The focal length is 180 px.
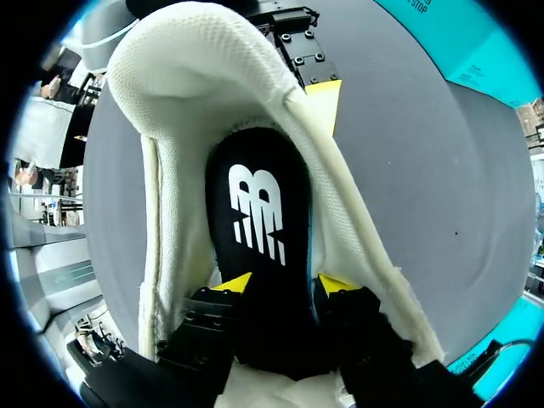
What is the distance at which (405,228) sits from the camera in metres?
0.116

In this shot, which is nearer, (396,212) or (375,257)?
(375,257)

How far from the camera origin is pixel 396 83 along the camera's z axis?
11.1cm

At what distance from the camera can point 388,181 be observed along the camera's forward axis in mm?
117

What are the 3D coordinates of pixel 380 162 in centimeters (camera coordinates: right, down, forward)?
(7.1, -3.5, 11.8)

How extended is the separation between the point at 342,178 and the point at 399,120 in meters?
0.103

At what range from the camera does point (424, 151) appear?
11.1cm

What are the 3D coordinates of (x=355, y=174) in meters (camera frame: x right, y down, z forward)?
(0.051, -0.025, 0.121)

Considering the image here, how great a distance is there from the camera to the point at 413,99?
0.109m

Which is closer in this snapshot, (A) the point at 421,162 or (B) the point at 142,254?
(A) the point at 421,162

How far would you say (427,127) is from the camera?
0.357ft

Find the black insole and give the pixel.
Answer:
(256, 213)

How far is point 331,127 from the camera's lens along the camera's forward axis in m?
0.121

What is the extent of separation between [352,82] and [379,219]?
0.384 ft

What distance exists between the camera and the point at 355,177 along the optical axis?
12.1 centimetres

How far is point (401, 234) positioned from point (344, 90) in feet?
0.410

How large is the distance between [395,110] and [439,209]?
0.300 feet
